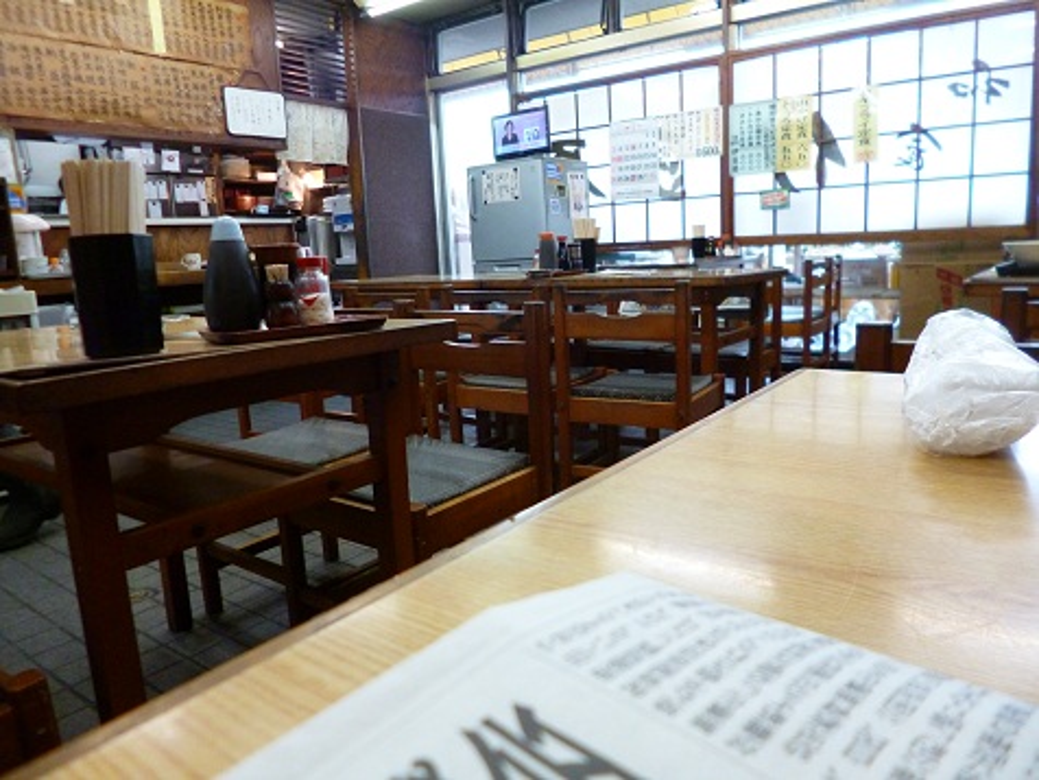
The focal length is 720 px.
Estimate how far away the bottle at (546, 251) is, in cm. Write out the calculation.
Edge pixels: (548, 231), (548, 270)
Actual size ≈ 18.2 cm
Size in pixels = 270 − 231 = 39 px
Distance from the camera = focal length × actual size ÷ size in pixels = 720 × 18.2 ÷ 39 = 336.0 cm
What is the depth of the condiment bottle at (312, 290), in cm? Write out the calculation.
Edge pixels: (308, 256), (318, 325)
Actual size ≈ 11.4 cm
Size in pixels = √((318 − 308)² + (325 − 256)²) = 70 px
Distance from the camera = focal length × actual size ÷ size in pixels = 720 × 11.4 ÷ 70 = 117.3 cm
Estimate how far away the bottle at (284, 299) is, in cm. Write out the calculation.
Edge pixels: (275, 264), (283, 327)
Actual size ≈ 10.0 cm
Size in pixels = √((283 − 275)² + (327 − 264)²) = 64 px
Distance from the camera = focal length × actual size ÷ size in pixels = 720 × 10.0 ÷ 64 = 112.5 cm
